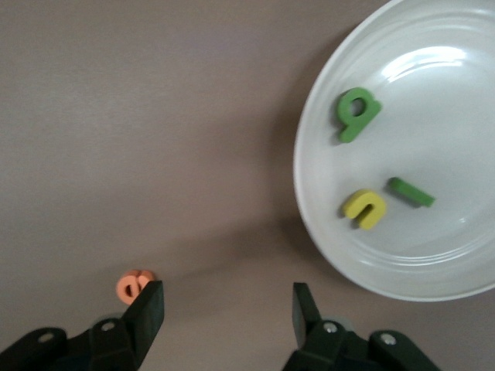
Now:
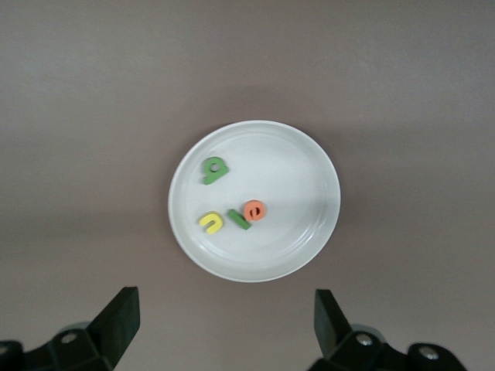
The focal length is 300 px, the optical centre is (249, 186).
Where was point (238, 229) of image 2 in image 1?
[412, 209]
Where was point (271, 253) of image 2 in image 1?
[475, 239]
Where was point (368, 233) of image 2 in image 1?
out of view
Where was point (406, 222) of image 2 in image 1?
out of view
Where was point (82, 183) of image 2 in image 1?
[139, 194]
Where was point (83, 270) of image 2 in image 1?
[171, 334]
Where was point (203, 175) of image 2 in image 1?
[337, 127]
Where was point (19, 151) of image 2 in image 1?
[34, 165]
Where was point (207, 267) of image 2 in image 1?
[380, 287]
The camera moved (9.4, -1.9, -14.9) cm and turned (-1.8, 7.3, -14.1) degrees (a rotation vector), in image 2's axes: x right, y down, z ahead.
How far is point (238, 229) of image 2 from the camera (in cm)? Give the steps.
In image 1: (412, 209)
Lens distortion: small
Corrected for the turn = (412, 209) rotated by (1.8, -7.3, 14.1) degrees = (357, 231)
Disparity in x = 357 - 238 = 119 px
Pixels from centre = 357 - 249 = 108 px
Depth = (focal length * move right - pixels from centre * move ahead) / disparity = (300 * 9.4 - 108 * (-14.9)) / 119 = (2820 - (-1609.2)) / 119 = 4429.2 / 119 = 37.2 cm
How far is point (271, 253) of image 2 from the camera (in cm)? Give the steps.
In image 1: (475, 239)
Lens distortion: small
Corrected for the turn = (475, 239) rotated by (1.8, -7.3, 14.1) degrees = (403, 270)
Disparity in x = 403 - 271 = 132 px
Pixels from centre = 403 - 249 = 154 px
Depth = (focal length * move right - pixels from centre * move ahead) / disparity = (300 * 9.4 - 154 * (-14.9)) / 132 = (2820 - (-2294.6)) / 132 = 5114.6 / 132 = 38.7 cm
